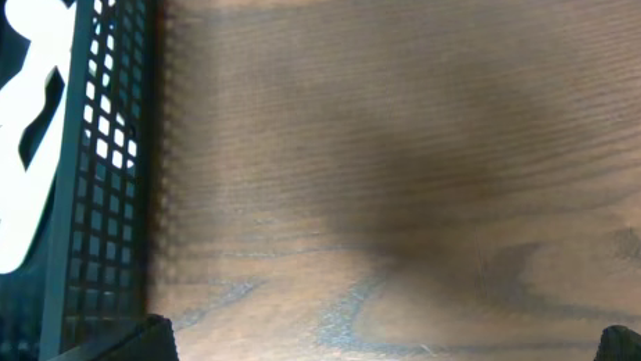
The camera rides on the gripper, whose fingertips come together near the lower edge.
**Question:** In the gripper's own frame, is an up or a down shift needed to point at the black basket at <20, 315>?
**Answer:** Down

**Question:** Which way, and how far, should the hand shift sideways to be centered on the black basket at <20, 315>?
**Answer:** 8.0 in left

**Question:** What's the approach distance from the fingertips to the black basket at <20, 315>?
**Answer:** Approx. 4.9 in

